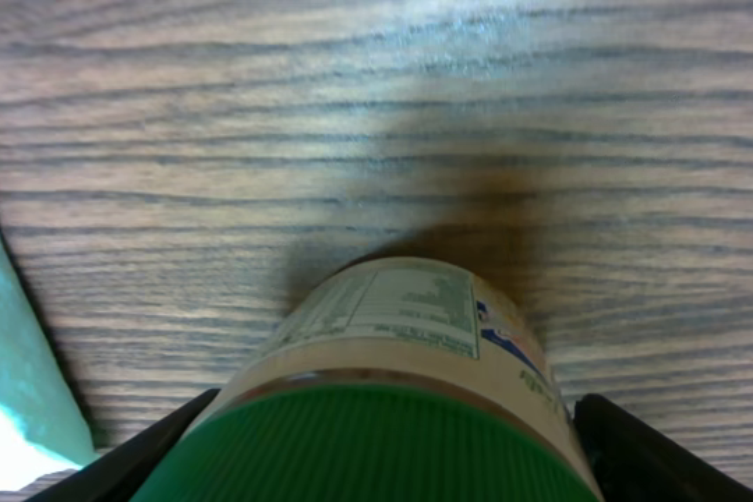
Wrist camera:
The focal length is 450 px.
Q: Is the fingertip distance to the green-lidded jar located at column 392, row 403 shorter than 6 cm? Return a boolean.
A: true
